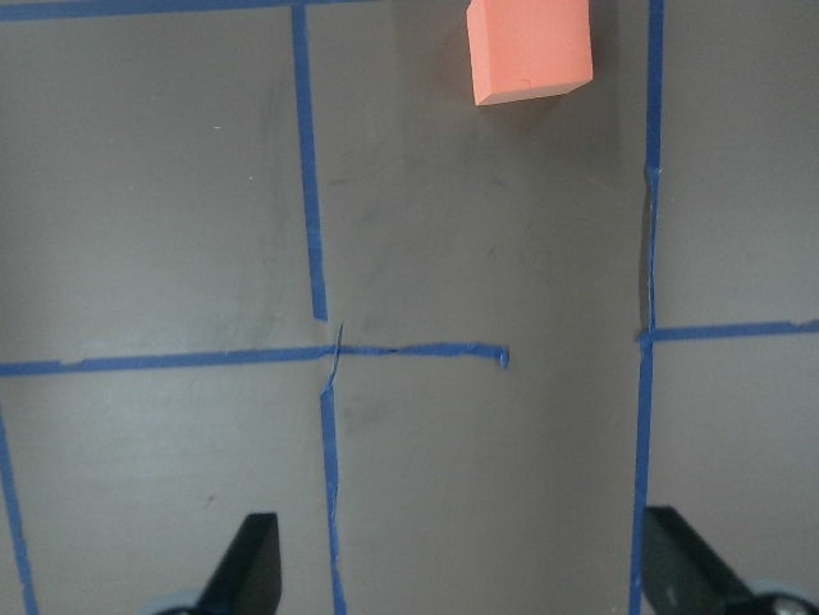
> Going 400 mm along the direction the fingers point: short of the orange block still? True or false?
False.
> Lateral shift needed to align the end effector with the orange block? No need to be exact.
Right 54 mm.
